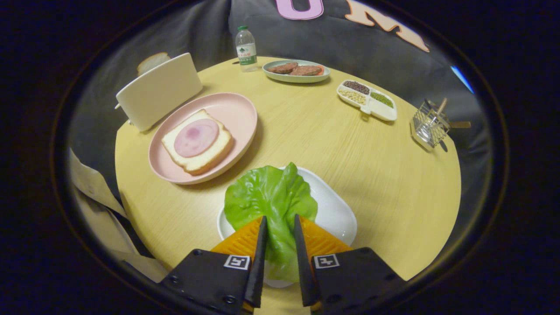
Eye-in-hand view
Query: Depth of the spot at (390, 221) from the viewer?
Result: 15.3 centimeters
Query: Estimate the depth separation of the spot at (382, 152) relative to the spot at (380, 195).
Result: 3.9 centimeters
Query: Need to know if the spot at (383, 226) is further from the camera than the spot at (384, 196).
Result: no
